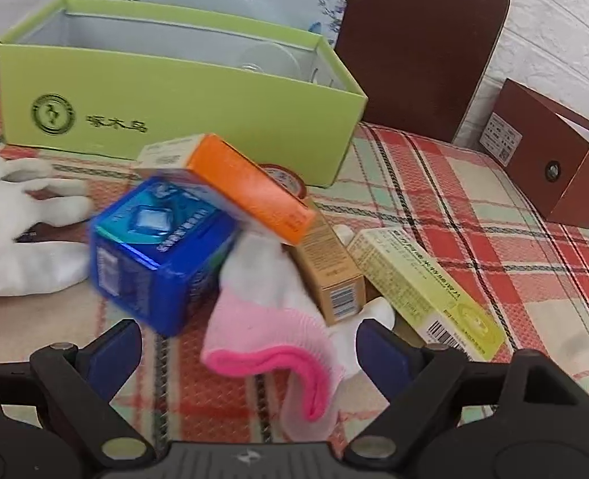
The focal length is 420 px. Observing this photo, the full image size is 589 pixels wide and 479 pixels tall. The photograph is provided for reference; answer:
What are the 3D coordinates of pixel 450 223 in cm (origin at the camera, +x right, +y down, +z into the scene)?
(14.9, -1.4, 38.3)

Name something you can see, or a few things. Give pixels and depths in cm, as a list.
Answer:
- yellow-green box [427, 287]: 25.8 cm
- blue box [157, 252]: 18.1 cm
- tan box [331, 272]: 21.8 cm
- green open box [174, 104]: 27.9 cm
- orange box [248, 187]: 17.8 cm

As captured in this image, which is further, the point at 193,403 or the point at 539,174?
the point at 539,174

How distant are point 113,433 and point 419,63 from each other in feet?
1.664

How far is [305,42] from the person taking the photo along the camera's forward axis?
0.407 meters

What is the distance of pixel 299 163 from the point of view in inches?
13.11

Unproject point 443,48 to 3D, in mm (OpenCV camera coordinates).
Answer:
(188, -229, 457)

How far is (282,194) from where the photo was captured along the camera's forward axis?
0.614 feet

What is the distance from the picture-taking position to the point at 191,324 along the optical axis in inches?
8.71

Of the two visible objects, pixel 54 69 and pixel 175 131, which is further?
pixel 175 131

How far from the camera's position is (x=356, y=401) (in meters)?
0.217

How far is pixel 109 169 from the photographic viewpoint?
0.290 metres

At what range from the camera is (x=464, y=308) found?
263 millimetres

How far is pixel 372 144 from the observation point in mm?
440

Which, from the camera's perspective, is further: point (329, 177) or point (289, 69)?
point (289, 69)

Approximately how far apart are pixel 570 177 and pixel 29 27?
56.7 cm

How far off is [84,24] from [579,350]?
56.7 centimetres

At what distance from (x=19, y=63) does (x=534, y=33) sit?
61.8 centimetres
